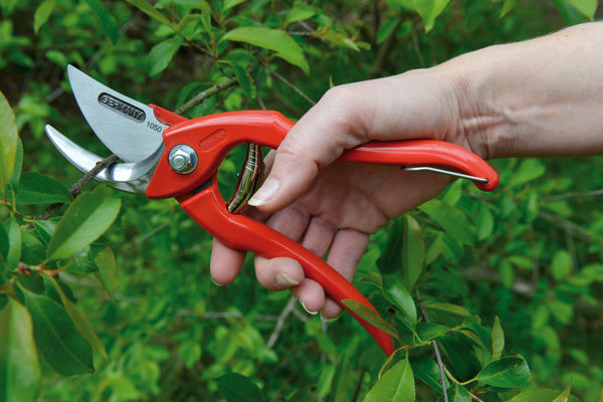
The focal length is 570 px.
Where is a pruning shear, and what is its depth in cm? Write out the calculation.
Location: (198, 162)
Opposite edges: (45, 130), (495, 186)
Apparent span = sqrt((495 - 45)^2 + (186 - 130)^2) = 453 px
Real span: about 20.4 cm
Distance = focal length * real span / apparent span = 570 * 20.4 / 453 = 25.7 cm
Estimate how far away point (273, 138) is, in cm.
25.0
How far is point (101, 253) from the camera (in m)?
0.22
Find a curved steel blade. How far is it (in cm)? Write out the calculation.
Location: (112, 172)
Opposite edges: (46, 135), (149, 180)
Apparent span = sqrt((149 - 46)^2 + (180 - 135)^2) = 112 px
Real span: about 5.0 cm
Distance = focal length * real span / apparent span = 570 * 5.0 / 112 = 25.4 cm
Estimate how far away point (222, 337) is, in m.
0.38
